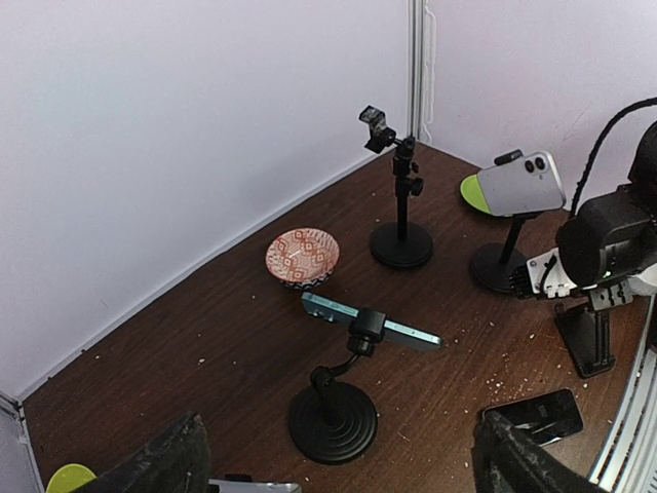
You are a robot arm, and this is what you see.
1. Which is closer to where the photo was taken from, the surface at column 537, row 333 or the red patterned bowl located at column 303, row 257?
the surface at column 537, row 333
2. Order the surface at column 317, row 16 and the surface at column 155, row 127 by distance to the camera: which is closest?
the surface at column 155, row 127
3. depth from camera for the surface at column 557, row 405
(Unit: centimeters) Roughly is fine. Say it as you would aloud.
thirty-eight centimetres
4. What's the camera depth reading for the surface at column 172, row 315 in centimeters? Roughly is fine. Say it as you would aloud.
fifty-five centimetres
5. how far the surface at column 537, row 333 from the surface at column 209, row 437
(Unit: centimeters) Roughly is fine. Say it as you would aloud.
fifty centimetres
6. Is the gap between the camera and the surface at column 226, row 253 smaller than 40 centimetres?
no
